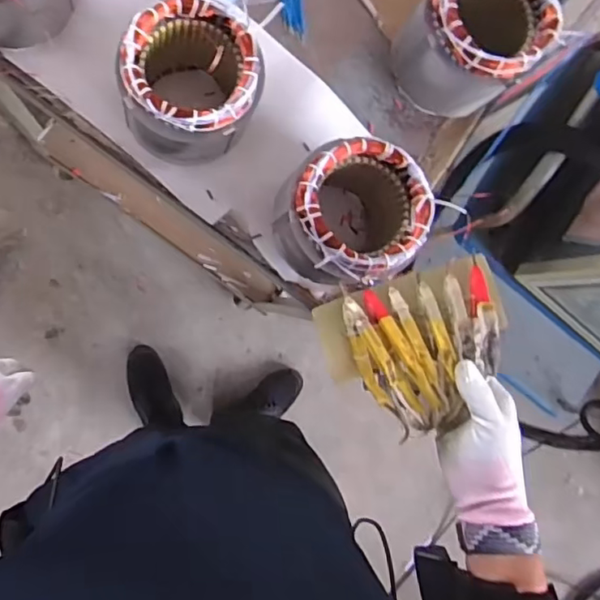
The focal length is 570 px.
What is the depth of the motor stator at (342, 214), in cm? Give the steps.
Edge pixels: (273, 215), (434, 215)
True span ≈ 18.7 cm
Span in the image = 434 - 273 = 161 px
Distance = focal length · true span / span in the image = 570 · 18.7 / 161 = 66.2 cm
